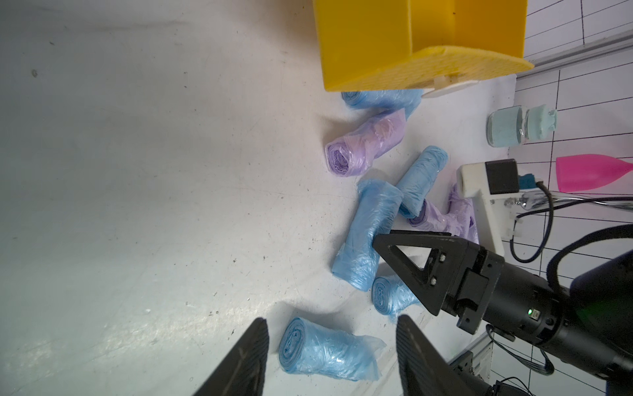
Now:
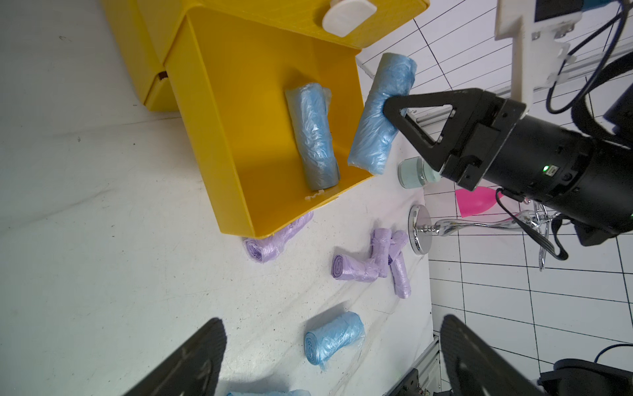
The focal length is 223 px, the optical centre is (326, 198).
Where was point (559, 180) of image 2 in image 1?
moved
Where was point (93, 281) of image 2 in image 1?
[162, 136]
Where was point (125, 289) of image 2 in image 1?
[196, 159]
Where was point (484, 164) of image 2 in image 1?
moved
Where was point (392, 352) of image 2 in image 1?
[452, 326]
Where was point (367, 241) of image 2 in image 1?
[445, 194]
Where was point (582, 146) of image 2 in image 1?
moved
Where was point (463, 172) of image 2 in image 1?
moved
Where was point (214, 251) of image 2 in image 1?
[293, 148]
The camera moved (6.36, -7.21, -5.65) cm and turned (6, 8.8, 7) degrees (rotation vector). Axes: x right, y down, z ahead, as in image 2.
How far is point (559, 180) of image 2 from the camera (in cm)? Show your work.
In image 1: it moved, so can't triangulate
Depth by eye ≈ 16.6 cm
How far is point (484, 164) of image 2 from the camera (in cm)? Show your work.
In image 1: it moved, so can't triangulate
Depth by eye ≈ 16.9 cm
